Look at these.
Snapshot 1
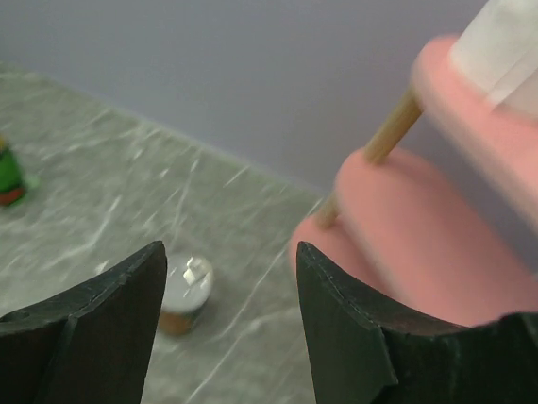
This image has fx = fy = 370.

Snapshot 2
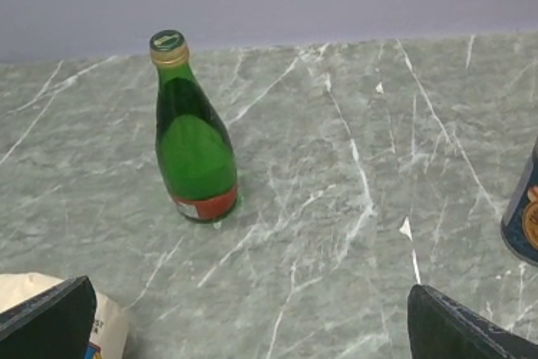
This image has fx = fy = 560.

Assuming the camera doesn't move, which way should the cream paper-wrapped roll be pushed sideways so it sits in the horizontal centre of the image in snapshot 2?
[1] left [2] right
2
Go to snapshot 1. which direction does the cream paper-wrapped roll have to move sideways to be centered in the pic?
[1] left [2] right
1
